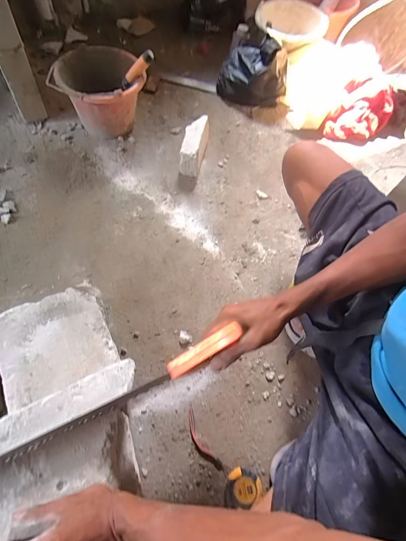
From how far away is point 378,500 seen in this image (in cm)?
31.4

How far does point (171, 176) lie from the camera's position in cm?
90.9

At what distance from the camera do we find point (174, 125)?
102.0 centimetres

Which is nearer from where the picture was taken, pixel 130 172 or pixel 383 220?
pixel 383 220

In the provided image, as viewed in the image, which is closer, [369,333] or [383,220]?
[369,333]

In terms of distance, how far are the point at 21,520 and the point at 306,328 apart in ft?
1.57

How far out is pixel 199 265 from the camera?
768 millimetres

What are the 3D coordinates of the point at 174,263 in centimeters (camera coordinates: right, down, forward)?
(-7.5, -1.6, 76.6)

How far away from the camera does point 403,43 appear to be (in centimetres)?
122.3

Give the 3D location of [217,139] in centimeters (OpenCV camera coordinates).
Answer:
(4.7, -44.3, 101.4)

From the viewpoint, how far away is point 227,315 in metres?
0.41

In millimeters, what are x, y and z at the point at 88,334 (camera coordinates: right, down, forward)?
(-224, 127, 566)

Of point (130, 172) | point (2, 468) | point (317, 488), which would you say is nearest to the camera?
point (317, 488)

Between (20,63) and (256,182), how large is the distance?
0.76m

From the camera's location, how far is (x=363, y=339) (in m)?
0.42

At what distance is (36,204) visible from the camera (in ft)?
2.64

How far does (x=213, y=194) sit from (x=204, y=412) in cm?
59.9

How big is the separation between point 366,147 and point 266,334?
3.244 feet

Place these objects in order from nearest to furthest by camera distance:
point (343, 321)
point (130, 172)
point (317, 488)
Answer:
point (317, 488)
point (343, 321)
point (130, 172)

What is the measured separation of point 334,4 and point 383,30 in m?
0.23

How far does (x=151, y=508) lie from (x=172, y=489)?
0.24m

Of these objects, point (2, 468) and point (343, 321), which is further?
point (343, 321)

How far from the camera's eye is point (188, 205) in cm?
85.2
